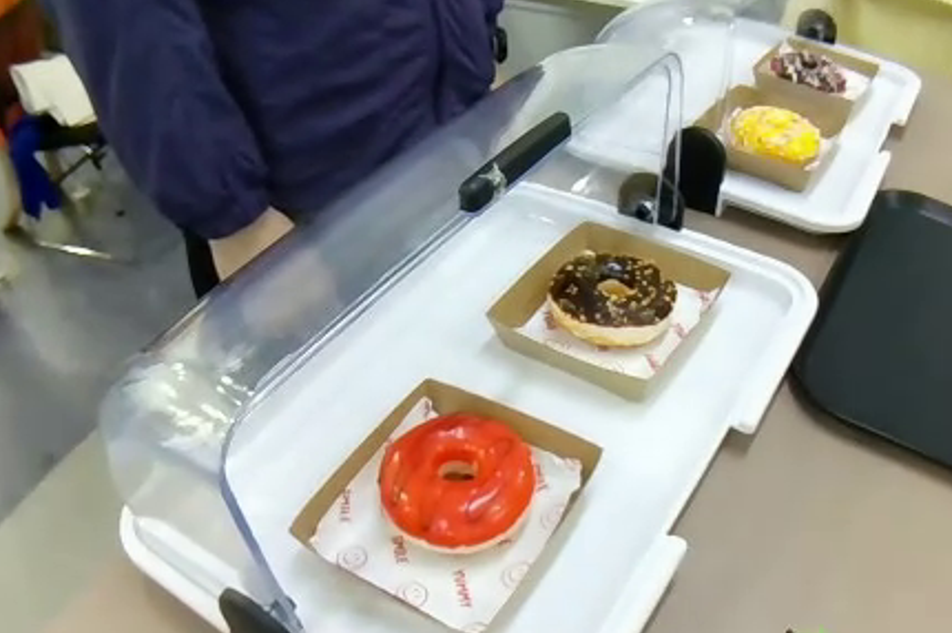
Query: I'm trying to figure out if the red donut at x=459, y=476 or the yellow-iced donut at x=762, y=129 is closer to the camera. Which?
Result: The red donut is closest.
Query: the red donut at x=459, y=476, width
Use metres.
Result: Close to 0.089m.
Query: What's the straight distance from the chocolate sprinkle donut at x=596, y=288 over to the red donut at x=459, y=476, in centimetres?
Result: Around 19.4cm.
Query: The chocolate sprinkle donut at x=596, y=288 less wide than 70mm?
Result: no
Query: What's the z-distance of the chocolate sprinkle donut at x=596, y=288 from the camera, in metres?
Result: About 0.577m.
